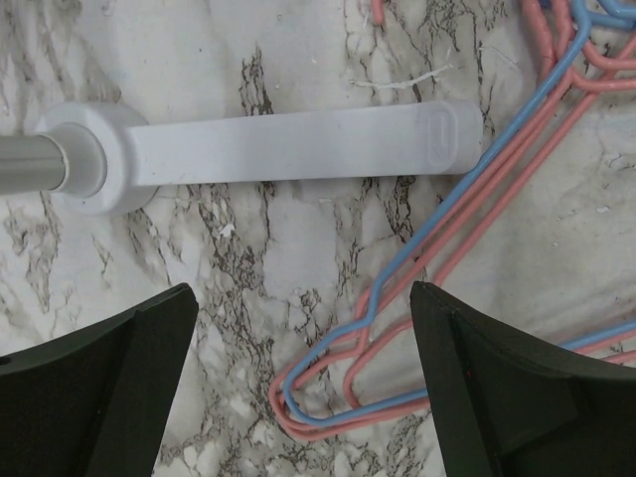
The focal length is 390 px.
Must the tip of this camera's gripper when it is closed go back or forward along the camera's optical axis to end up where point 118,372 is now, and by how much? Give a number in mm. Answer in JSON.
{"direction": "back", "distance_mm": 58}

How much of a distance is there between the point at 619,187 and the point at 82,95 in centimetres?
26.9

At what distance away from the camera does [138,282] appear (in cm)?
23.5

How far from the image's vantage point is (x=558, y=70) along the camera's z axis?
0.144 m

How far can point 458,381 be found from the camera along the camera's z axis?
101mm

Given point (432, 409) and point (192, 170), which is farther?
point (192, 170)

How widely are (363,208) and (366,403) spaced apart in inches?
4.42

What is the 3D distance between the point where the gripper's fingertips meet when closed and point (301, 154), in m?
0.062

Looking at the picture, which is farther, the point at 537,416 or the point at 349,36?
the point at 349,36

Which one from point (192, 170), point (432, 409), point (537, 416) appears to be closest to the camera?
point (537, 416)

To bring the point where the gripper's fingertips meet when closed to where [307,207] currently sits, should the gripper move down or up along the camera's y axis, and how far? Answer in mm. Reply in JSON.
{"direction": "up", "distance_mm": 37}

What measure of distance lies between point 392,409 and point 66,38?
0.267m

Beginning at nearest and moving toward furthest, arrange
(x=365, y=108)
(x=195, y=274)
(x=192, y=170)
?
(x=365, y=108) → (x=192, y=170) → (x=195, y=274)

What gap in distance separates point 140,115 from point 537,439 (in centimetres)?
21.7

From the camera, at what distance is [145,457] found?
0.345 feet

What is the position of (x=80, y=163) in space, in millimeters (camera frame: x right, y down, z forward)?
(-110, -37, 176)

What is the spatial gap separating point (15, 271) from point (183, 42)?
191 mm

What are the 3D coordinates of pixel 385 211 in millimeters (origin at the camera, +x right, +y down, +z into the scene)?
(31, -16, 190)

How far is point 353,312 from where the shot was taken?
207 millimetres

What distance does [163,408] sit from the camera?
0.117 metres

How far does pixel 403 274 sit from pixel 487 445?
114 mm

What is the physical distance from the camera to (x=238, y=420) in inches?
9.63

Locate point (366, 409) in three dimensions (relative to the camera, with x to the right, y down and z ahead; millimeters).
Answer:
(25, 92, 215)

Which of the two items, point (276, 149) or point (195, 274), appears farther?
point (195, 274)

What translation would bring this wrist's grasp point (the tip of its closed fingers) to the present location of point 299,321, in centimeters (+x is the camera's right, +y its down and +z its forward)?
(-0.5, 2.5, 6.7)

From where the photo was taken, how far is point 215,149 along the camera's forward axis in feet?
0.590

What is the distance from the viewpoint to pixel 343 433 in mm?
230
